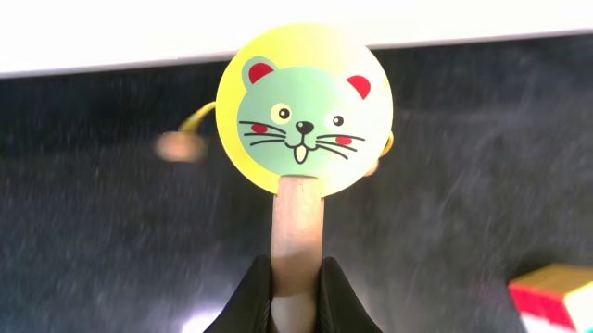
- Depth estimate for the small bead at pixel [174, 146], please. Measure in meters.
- Around 0.247 meters.
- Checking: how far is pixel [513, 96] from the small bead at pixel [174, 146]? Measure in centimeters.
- Looks like 32.3 centimeters.
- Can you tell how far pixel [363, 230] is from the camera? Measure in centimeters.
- Roughly 25.5 centimeters from the viewpoint.
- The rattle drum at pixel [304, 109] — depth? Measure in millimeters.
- Its depth is about 76 millimeters.
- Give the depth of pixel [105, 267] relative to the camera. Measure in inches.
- I'd estimate 8.9 inches.
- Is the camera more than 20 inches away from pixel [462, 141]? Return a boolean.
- False
